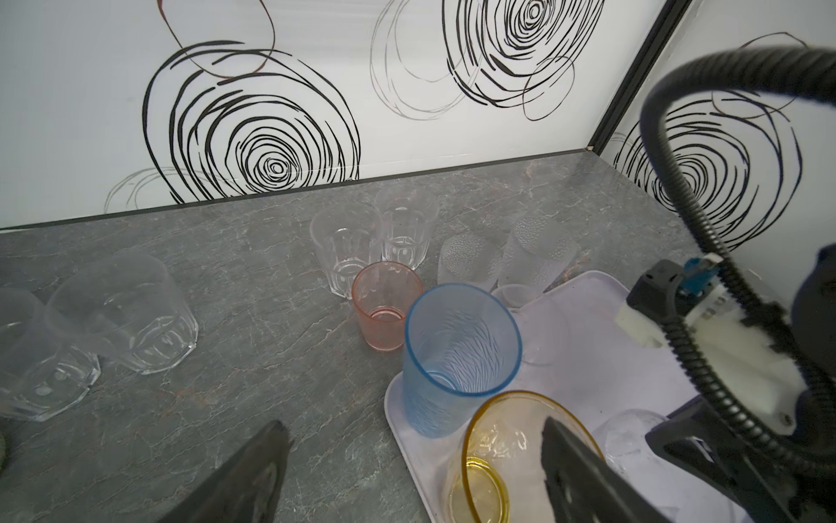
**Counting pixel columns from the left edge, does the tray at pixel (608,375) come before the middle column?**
no

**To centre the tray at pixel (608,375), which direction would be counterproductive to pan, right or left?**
left

